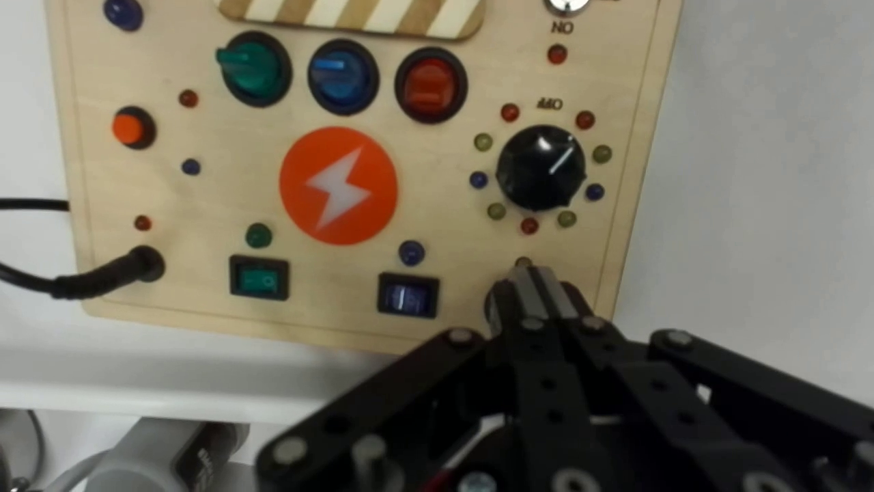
Side to side, the width of the black knob at (541, 167) is about 1 in.
As the crow flies, the green rocker switch at (259, 277) to the blue rocker switch at (409, 295) is 2 in.
Seen from the camera, the black knob at (541, 167) lies at a depth of 6 in.
